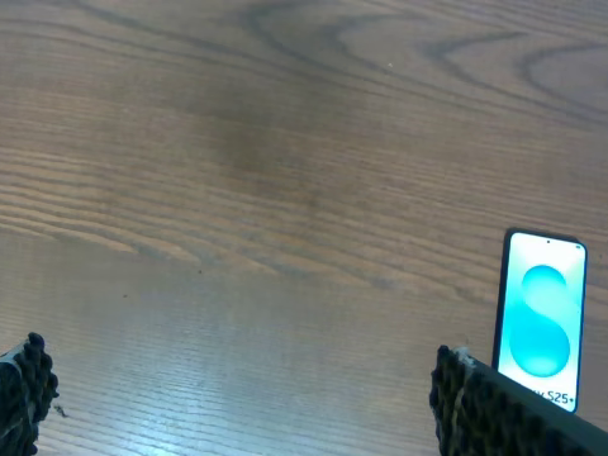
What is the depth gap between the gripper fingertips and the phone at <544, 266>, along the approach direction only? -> The phone at <544, 266> is 25.8 cm ahead.
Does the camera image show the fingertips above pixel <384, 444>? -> Yes.
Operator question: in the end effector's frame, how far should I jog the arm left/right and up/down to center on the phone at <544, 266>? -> It's 28.1 cm to the right and 12.9 cm down in the gripper's frame.
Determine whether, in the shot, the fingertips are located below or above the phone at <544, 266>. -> In the shot, the fingertips are below the phone at <544, 266>.
